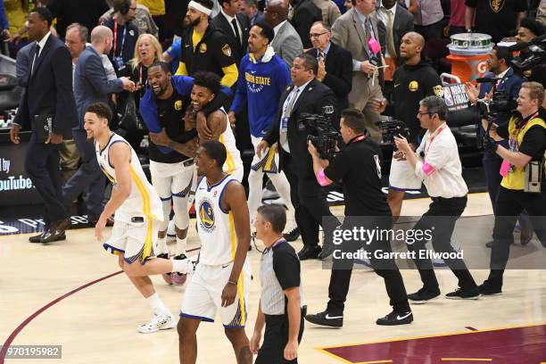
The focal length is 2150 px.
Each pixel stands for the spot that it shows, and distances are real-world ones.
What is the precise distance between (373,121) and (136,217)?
9.44m

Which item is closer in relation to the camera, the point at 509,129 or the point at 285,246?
the point at 285,246

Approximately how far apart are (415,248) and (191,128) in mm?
2685

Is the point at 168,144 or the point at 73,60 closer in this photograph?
the point at 168,144

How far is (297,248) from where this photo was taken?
70.4ft

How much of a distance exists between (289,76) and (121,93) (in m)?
4.83

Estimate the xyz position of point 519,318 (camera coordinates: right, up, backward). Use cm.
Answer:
(198, -110, -1727)

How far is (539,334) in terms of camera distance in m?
16.5

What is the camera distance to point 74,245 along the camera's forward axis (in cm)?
2191

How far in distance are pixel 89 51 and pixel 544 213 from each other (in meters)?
6.29

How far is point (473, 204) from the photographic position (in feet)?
81.6

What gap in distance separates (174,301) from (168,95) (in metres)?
2.28

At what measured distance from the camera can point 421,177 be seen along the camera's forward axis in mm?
17906

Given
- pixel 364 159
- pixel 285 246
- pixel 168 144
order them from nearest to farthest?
pixel 285 246 < pixel 364 159 < pixel 168 144

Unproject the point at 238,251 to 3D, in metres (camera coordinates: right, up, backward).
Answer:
(-0.22, -0.44, -13.54)

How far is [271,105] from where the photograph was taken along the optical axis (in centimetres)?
2147

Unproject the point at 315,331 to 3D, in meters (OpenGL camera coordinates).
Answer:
(0.33, -1.16, -16.67)

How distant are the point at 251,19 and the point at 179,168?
7.28 meters

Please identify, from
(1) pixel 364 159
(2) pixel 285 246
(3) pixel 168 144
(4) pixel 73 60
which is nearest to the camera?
(2) pixel 285 246

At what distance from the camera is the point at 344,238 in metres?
17.0

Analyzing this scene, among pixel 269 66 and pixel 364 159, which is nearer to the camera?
pixel 364 159

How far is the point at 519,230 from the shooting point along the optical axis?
22453mm

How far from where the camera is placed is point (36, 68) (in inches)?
851
